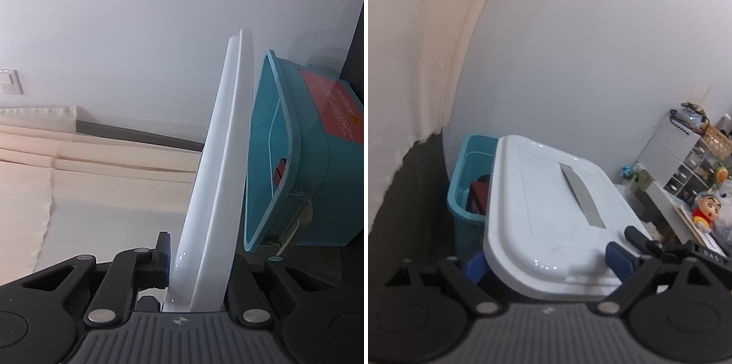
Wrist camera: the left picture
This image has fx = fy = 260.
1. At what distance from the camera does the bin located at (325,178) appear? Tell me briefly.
Approximately 227 mm.
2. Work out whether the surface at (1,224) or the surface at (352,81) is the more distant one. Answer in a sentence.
The surface at (1,224) is the more distant one.
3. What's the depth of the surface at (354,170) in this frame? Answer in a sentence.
It's about 224 mm away.
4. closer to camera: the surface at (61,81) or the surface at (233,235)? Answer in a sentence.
It's the surface at (233,235).
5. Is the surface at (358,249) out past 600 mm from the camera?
Nope.
